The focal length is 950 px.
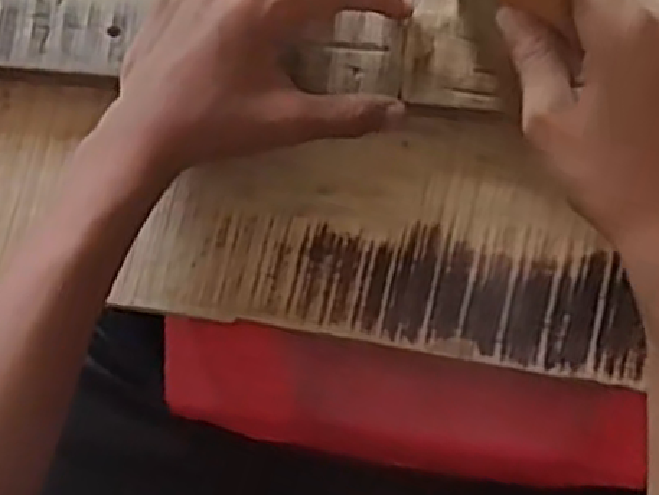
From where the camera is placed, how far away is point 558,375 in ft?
1.39

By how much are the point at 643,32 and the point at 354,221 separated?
158 millimetres

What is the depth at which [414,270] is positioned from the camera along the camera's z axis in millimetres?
431

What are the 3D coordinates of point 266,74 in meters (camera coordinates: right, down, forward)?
(-0.026, -0.071, 0.390)

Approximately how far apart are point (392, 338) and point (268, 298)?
2.32 inches

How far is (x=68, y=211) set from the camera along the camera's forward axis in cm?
37.1

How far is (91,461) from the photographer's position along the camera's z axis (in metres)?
0.50

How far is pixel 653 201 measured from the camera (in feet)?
1.07

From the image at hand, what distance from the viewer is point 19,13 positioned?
1.426ft

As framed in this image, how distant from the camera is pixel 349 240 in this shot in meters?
0.43

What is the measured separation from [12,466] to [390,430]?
0.18 metres

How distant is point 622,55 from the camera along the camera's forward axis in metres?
0.33

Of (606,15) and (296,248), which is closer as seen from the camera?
(606,15)

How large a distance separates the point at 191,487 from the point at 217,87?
23.1cm

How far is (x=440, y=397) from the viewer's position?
1.437 feet

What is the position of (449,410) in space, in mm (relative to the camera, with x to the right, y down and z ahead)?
(55, 76, 440)

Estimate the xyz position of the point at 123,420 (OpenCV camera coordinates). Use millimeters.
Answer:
(-112, 94, 505)

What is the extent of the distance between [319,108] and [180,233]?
0.09 metres

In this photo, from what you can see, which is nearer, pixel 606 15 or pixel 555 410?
pixel 606 15

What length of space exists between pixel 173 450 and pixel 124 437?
2.7 centimetres
